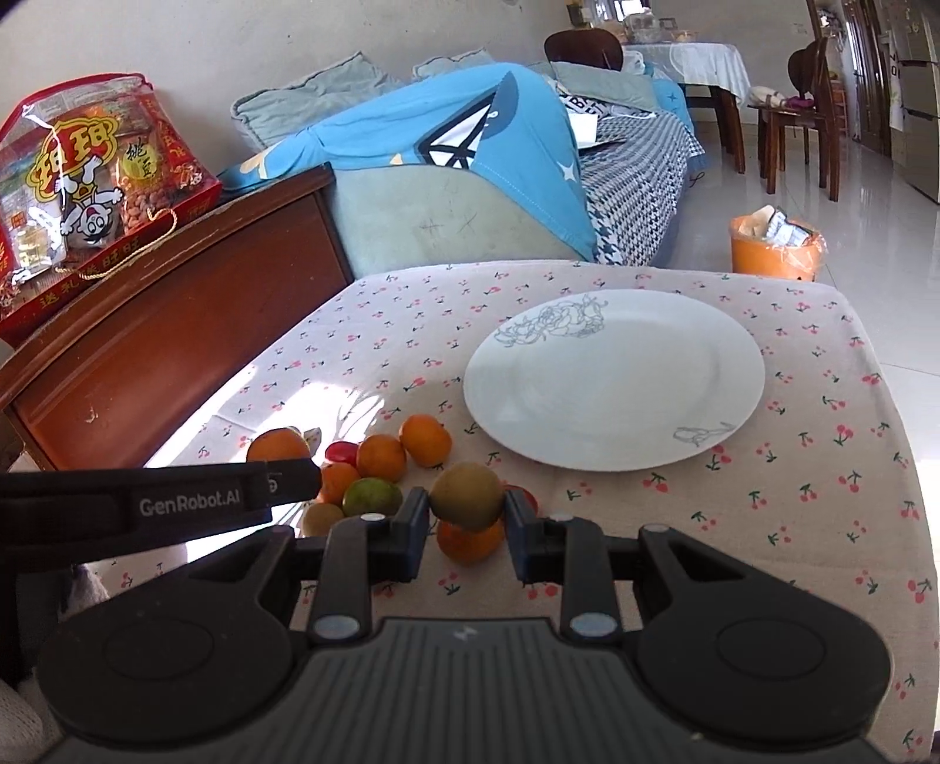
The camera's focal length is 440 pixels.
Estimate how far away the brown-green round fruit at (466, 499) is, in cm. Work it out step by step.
Real size ≈ 2.0 cm
Endpoints: (455, 525), (482, 465)
Size in pixels = √((482 - 455)² + (525 - 465)²) = 66 px
Depth = focal length · real size / size in pixels = 440 · 2.0 / 66 = 13.3 cm
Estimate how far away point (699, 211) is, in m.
1.455
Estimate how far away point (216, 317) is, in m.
0.417
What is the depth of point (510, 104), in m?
0.356
